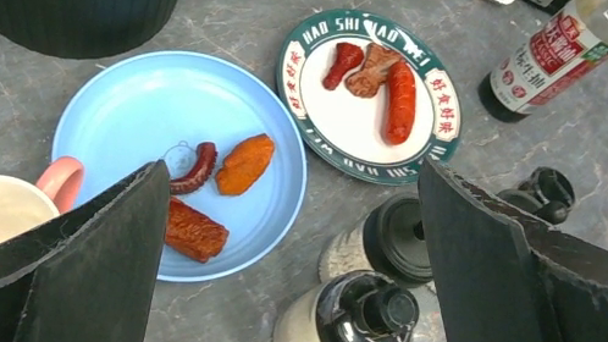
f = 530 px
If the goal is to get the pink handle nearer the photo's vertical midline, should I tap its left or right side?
left
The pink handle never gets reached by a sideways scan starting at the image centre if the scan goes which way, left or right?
right
